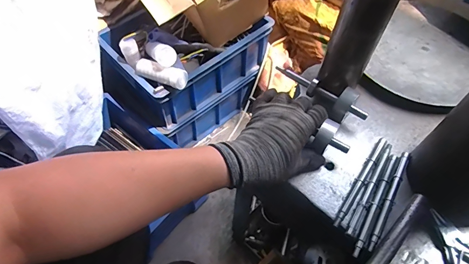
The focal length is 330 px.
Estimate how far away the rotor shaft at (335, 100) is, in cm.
51.5
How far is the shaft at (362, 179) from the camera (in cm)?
46.0
